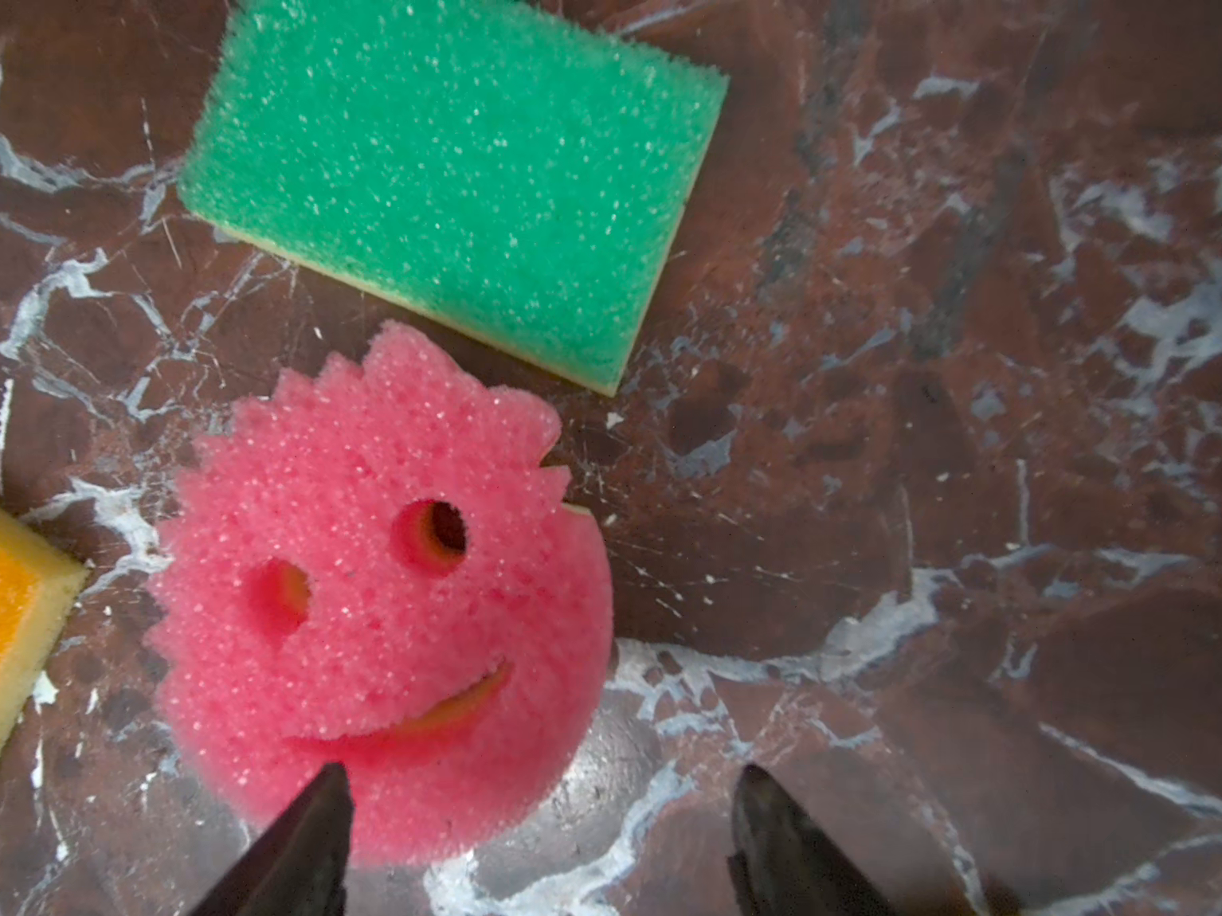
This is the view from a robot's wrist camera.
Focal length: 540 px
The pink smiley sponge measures 101 millimeters across.
